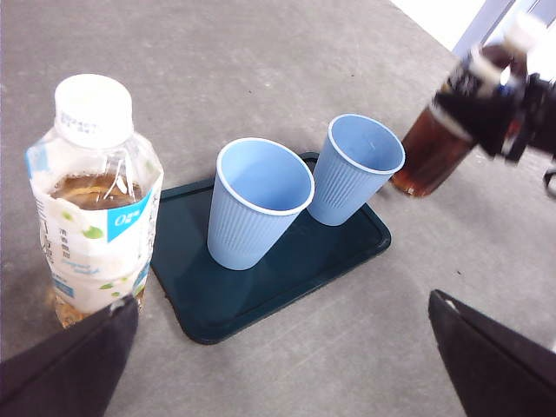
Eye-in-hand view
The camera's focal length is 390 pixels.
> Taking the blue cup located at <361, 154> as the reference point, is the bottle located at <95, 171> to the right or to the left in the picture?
left
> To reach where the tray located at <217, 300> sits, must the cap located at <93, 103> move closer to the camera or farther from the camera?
farther
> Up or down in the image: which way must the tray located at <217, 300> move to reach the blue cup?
up
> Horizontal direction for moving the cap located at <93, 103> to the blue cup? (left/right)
right
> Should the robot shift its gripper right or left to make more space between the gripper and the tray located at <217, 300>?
right
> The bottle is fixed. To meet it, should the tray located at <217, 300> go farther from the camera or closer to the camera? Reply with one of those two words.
closer
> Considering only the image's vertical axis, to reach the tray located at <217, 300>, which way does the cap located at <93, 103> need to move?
down
